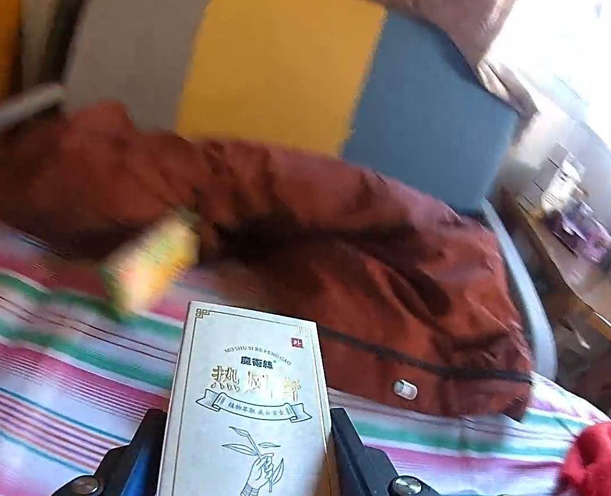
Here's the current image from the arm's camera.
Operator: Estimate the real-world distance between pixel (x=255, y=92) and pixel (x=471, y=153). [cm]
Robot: 50.2
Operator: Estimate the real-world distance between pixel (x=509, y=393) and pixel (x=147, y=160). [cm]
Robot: 37.1
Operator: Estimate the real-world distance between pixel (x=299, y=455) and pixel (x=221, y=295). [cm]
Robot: 22.8
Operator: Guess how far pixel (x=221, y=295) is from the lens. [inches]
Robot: 12.0
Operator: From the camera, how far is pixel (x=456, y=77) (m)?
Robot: 0.697
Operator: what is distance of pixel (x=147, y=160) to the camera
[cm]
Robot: 25.4
